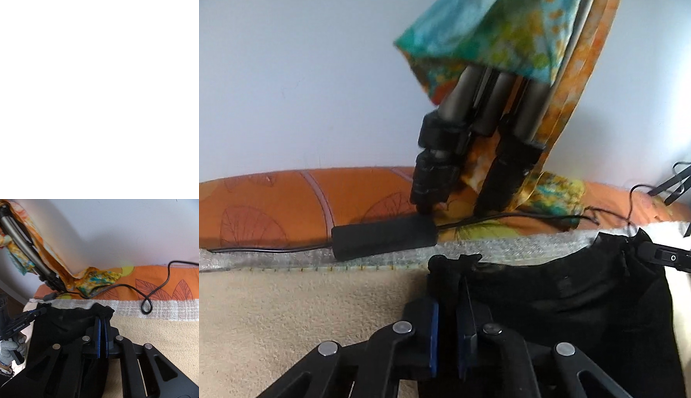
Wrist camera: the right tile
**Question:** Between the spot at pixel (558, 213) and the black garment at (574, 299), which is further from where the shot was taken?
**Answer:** the spot at pixel (558, 213)

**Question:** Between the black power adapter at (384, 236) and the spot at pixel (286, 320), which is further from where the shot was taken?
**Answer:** the black power adapter at (384, 236)

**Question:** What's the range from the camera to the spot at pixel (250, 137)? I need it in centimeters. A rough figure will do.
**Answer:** roughly 15 centimeters

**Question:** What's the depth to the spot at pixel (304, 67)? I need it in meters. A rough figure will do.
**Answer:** roughly 0.14 meters

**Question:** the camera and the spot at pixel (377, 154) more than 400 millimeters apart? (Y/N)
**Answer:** N

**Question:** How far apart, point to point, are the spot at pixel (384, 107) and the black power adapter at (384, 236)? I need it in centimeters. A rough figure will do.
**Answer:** roughly 11 centimeters

